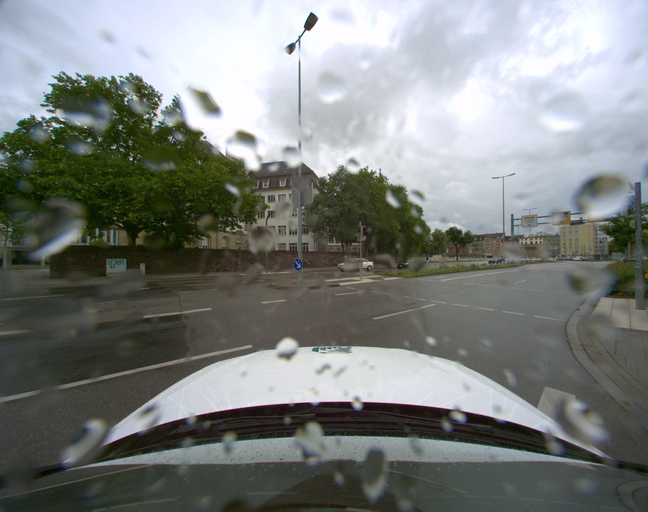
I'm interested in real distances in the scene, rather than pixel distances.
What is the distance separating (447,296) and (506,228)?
102 feet

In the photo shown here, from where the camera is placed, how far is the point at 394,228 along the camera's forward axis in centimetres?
4343

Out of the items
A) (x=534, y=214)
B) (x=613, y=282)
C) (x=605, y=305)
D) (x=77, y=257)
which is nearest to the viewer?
(x=605, y=305)

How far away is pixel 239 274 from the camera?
74.8 feet

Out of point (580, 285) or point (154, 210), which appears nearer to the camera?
point (580, 285)

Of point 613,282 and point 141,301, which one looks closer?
point 141,301

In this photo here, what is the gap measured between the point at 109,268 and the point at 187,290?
546 inches

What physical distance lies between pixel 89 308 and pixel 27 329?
5.51 ft

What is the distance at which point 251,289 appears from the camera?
10.1 metres

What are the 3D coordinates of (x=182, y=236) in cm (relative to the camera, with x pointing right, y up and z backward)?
(-1541, 193, -2563)

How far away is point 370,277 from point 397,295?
6192 millimetres

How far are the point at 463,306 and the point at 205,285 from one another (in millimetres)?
11196

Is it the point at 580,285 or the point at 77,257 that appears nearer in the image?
the point at 580,285

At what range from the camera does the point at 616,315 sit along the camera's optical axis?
6010mm

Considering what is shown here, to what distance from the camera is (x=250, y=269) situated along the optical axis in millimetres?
27365

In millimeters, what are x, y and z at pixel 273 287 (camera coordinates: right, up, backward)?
(-2450, -1446, -10719)

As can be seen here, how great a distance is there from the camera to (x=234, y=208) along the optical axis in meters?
20.7

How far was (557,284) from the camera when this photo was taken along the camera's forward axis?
1259cm

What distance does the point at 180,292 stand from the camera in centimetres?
919

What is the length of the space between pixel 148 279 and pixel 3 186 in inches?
361

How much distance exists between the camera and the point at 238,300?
766 cm

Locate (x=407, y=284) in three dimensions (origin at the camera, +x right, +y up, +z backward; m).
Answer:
(4.05, -1.53, -12.50)

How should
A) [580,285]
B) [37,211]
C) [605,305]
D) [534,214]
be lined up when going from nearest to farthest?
1. [605,305]
2. [580,285]
3. [37,211]
4. [534,214]
